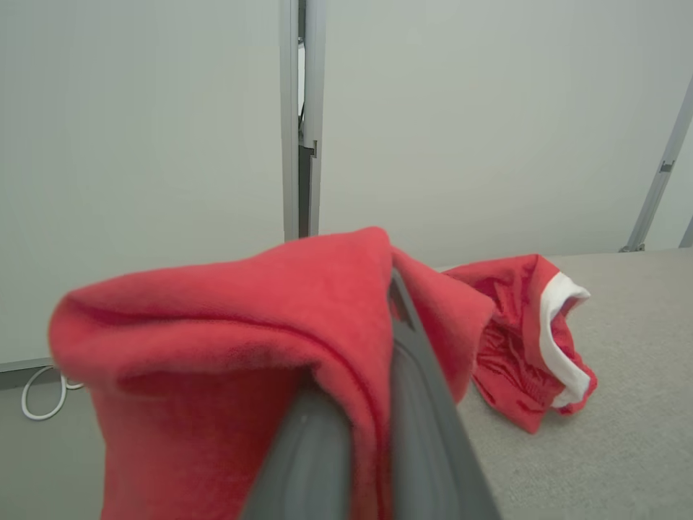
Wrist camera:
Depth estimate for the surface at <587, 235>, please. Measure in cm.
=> About 103.6 cm
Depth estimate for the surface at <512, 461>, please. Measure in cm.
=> About 24.3 cm
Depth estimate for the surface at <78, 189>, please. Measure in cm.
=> About 61.7 cm
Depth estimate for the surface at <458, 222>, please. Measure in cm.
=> About 87.5 cm
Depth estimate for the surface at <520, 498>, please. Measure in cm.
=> About 22.0 cm
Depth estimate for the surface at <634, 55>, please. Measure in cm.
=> About 79.6 cm
